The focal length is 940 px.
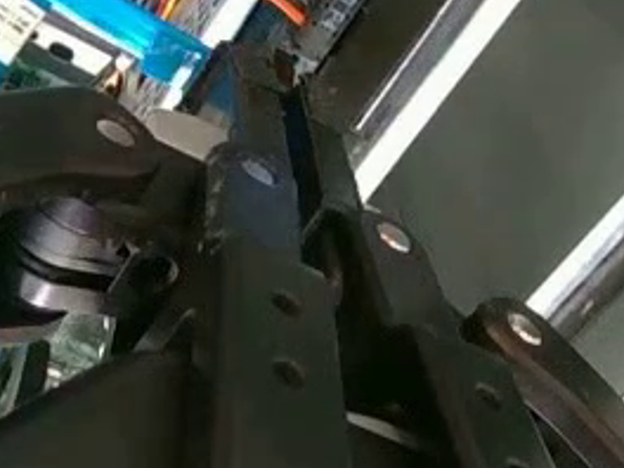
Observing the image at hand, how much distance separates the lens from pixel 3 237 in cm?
10.4

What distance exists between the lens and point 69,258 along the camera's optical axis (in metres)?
0.108

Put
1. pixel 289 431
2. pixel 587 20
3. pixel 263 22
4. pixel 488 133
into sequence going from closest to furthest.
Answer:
1. pixel 289 431
2. pixel 263 22
3. pixel 587 20
4. pixel 488 133

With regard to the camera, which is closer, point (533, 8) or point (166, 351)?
point (166, 351)

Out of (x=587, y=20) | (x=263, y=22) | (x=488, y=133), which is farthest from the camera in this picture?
(x=488, y=133)

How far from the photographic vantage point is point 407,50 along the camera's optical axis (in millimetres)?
174

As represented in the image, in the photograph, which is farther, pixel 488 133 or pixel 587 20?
pixel 488 133

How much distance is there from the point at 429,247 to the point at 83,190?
18.7cm

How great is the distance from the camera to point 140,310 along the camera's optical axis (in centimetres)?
11.2

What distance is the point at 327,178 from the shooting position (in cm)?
13.7

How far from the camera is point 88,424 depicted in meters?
0.075

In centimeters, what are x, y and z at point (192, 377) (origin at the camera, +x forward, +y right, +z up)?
(8.3, -1.1, -1.3)

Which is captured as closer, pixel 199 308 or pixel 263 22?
pixel 199 308

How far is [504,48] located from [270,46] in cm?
13.7

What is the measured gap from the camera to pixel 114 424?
0.250ft

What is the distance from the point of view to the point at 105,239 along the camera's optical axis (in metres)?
0.108

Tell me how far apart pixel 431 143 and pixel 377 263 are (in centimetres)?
19.6

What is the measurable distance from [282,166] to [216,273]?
3.4cm

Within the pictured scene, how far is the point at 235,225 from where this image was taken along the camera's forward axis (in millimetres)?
104

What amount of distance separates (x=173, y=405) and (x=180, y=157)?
45 mm

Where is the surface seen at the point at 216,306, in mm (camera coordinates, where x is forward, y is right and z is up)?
(87, -9, -7)

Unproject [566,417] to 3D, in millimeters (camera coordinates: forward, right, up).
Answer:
(113, 29, -21)
